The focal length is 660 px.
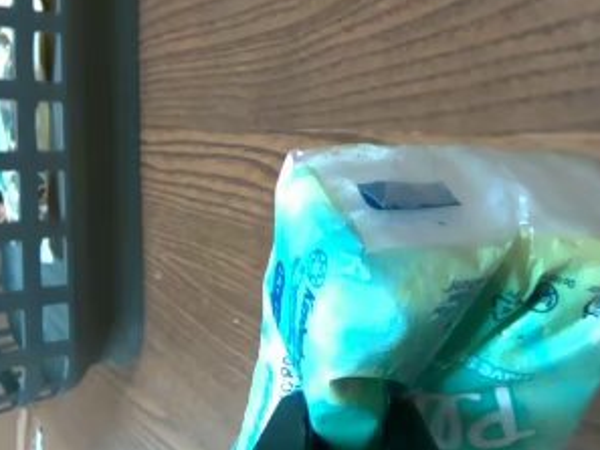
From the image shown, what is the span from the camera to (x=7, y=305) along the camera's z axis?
349 millimetres

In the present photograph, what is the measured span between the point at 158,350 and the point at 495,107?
0.275m

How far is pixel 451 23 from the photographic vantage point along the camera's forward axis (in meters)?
0.174

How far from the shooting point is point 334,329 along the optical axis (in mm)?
80

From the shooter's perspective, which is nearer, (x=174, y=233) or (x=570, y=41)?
(x=570, y=41)

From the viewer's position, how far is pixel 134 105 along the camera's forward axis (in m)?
0.388

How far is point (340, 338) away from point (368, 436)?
0.013 metres

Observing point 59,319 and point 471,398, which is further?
point 59,319

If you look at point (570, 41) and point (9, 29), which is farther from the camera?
point (9, 29)

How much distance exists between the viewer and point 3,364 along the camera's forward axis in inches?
13.90

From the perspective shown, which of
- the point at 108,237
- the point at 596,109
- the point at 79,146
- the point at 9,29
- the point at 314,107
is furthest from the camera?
the point at 108,237

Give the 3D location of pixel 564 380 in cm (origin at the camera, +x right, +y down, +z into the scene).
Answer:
(4.0, 2.4, 9.8)

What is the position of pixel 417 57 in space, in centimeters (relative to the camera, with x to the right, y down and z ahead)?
(3.4, -4.8, 18.6)

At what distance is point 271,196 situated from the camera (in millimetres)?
263

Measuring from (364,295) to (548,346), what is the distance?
35 mm

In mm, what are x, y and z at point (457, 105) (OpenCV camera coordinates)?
(43, -32, 174)

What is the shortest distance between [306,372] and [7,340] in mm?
317

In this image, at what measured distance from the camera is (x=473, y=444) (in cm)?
10.1

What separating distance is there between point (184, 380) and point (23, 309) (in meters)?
0.092

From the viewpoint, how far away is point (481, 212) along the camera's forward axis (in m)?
0.090

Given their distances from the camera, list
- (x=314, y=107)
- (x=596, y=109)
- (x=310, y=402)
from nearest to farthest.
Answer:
(x=310, y=402), (x=596, y=109), (x=314, y=107)

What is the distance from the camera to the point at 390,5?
194 millimetres

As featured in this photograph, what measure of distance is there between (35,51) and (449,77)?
0.254 m
